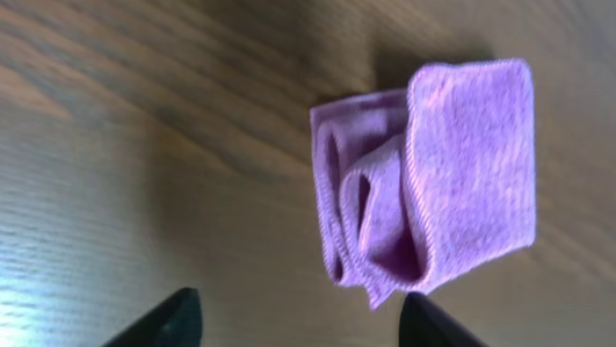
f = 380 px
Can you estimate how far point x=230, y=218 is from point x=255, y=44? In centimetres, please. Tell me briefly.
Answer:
Straight line: 9.1 centimetres.
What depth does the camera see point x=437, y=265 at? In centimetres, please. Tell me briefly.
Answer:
It's 19.6 centimetres away.
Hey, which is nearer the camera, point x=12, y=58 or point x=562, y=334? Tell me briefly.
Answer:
That's point x=12, y=58.
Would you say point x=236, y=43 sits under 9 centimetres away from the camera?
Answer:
No
